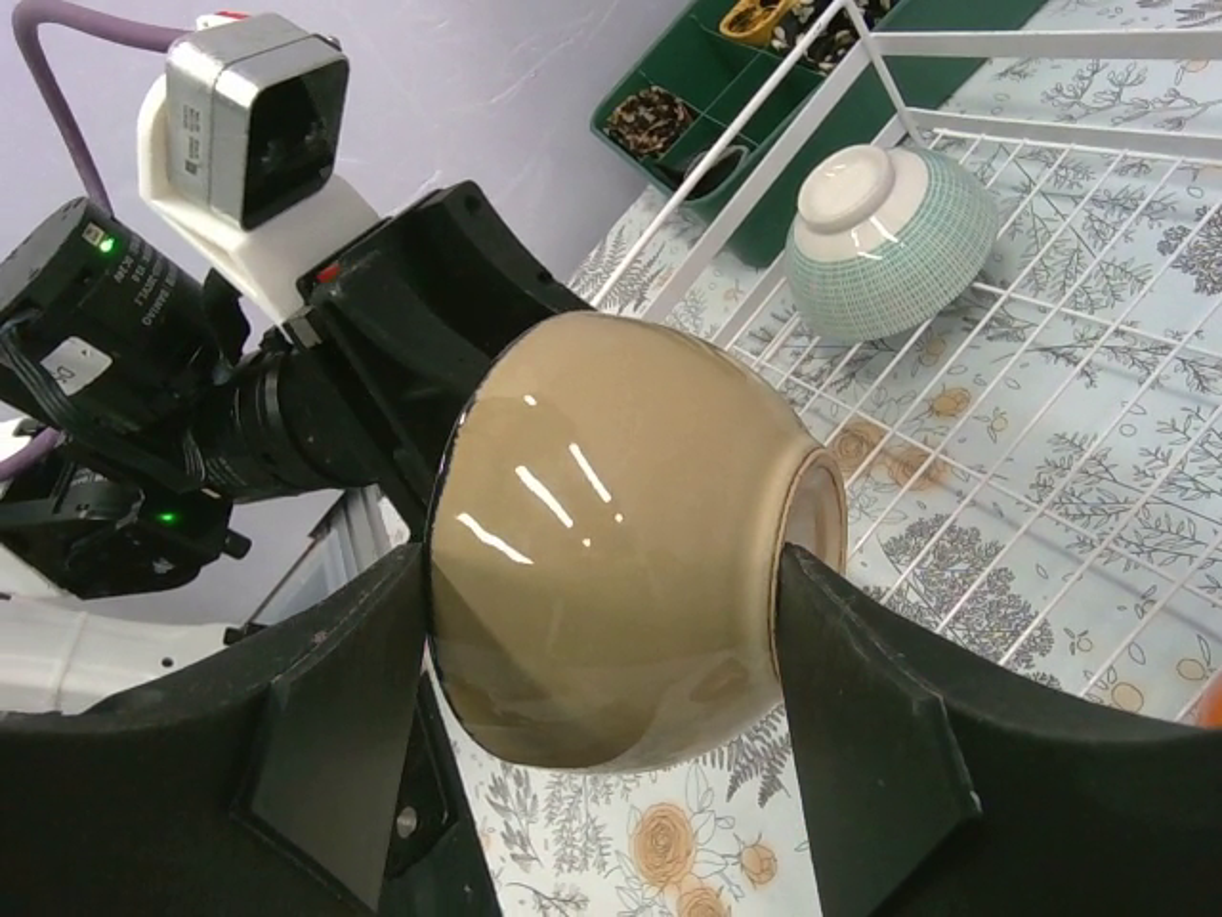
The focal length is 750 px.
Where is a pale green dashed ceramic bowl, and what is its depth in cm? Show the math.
Position in the image: (892, 234)
Endpoints: (788, 238), (988, 253)
Span in the image = sqrt((988 - 788)^2 + (253 - 238)^2) = 201 px
Physical span: about 9.8 cm
Depth = focal length * physical span / span in the image = 750 * 9.8 / 201 = 36.6 cm
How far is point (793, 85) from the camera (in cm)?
52.9
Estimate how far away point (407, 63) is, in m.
0.61
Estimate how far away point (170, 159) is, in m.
0.19
